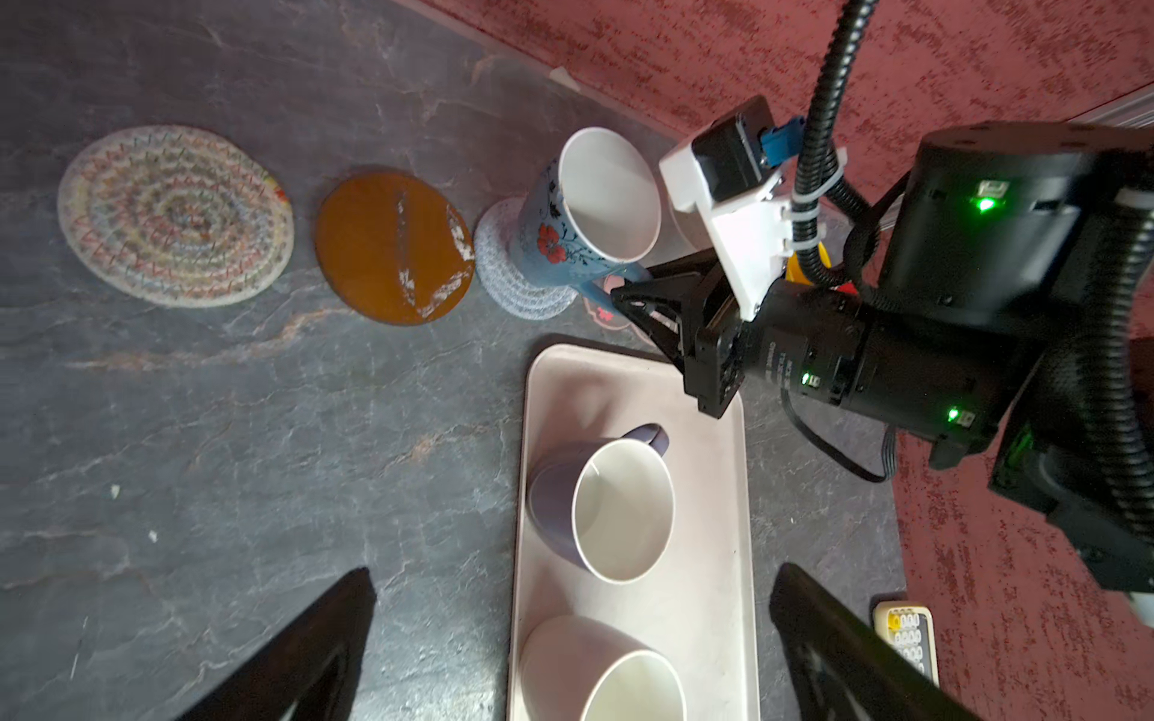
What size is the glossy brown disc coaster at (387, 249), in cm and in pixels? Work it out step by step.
True size ~ 10.8 cm
Edges: (341, 299), (444, 197)
Apparent size = sqrt((444 - 341)**2 + (299 - 197)**2) = 145 px
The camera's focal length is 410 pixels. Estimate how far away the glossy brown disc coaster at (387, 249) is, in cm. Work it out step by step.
Depth = focal length * true size / apparent size = 410 * 10.8 / 145 = 30.5 cm
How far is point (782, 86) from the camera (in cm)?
46.6
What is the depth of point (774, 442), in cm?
50.7
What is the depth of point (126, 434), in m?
0.220
